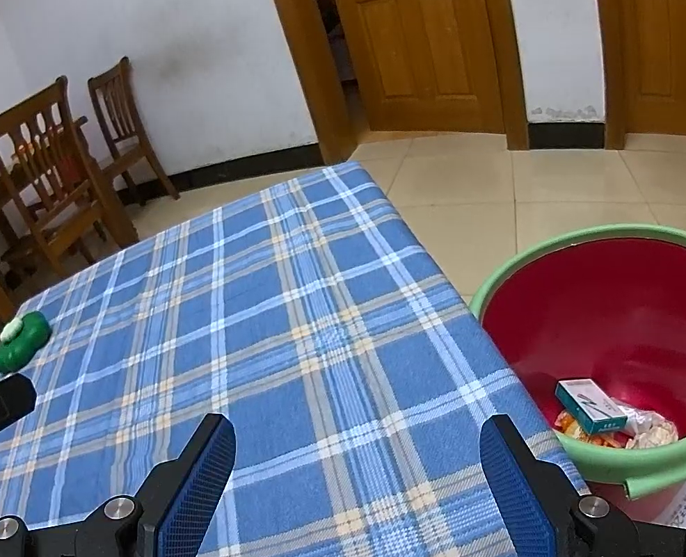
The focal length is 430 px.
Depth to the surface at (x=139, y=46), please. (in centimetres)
~190.9 centimetres
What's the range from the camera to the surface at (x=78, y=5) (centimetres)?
~178.0 centimetres
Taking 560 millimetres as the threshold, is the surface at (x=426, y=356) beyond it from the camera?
No
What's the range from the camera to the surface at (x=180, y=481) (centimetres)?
~8.1 centimetres
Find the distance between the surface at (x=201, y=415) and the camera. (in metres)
~0.272 metres
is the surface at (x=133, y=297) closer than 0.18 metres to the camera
No
